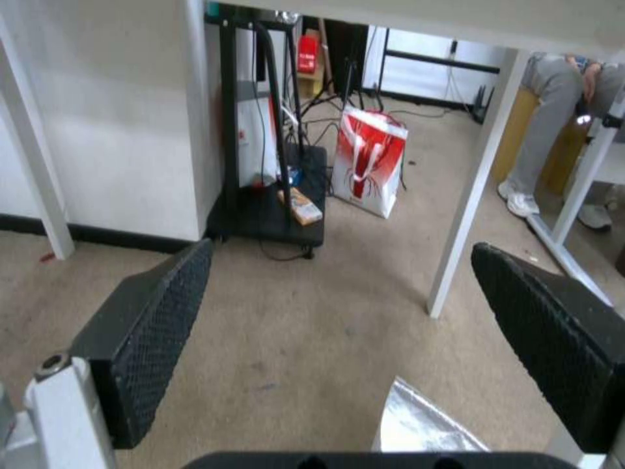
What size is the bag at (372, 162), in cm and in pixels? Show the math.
Physical span ≈ 28.6 cm
Edge pixels: (335, 156), (400, 168)
Span in pixels = √((400 - 335)² + (168 - 156)²) = 66 px
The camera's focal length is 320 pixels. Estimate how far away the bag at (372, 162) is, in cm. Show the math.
Depth = focal length · physical span / span in pixels = 320 · 28.6 / 66 = 138.7 cm
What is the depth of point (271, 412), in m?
0.75
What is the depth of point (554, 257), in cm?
135.2
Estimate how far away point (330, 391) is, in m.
0.80
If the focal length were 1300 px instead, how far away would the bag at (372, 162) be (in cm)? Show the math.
Depth = focal length · physical span / span in pixels = 1300 · 28.6 / 66 = 563.3 cm
